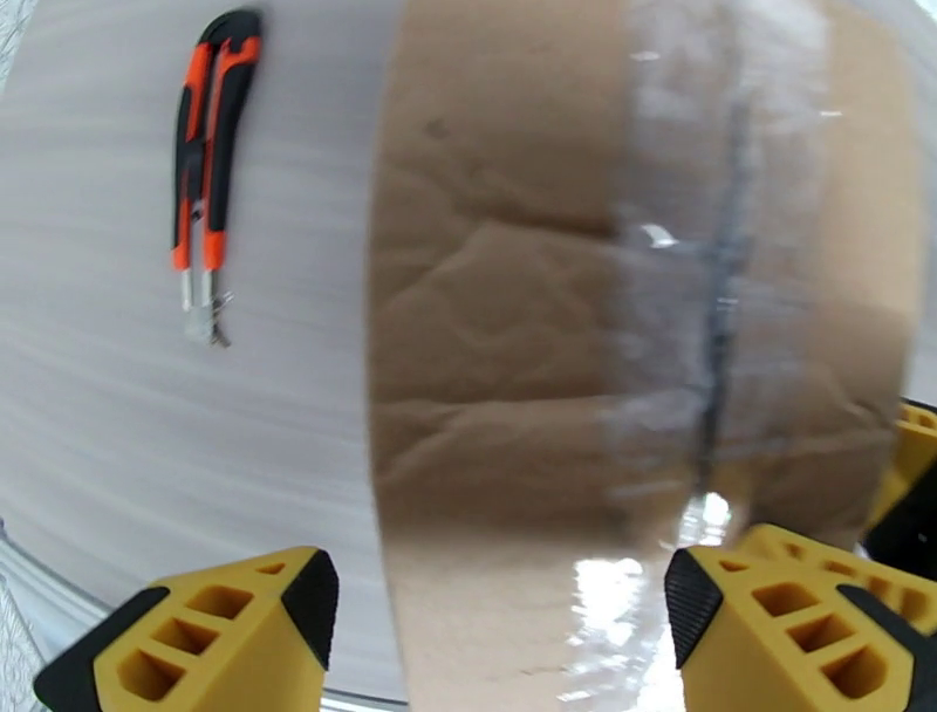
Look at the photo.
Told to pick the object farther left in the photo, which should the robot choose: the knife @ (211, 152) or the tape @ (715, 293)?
The knife
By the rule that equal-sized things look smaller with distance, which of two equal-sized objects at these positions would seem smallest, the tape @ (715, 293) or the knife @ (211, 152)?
The knife
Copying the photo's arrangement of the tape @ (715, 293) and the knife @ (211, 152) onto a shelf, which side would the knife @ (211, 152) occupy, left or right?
Left
